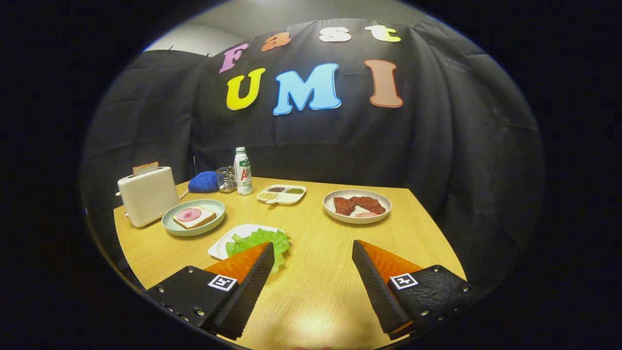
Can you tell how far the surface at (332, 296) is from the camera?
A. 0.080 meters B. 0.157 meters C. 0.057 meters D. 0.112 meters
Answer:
B
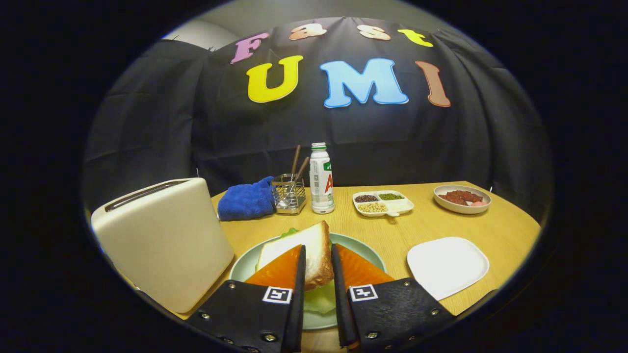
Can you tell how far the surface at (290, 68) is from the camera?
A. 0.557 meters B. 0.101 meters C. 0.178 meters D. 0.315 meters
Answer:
A
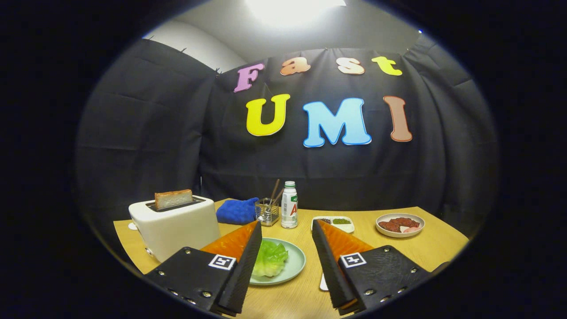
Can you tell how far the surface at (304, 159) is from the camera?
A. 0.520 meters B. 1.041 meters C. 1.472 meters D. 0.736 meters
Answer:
D
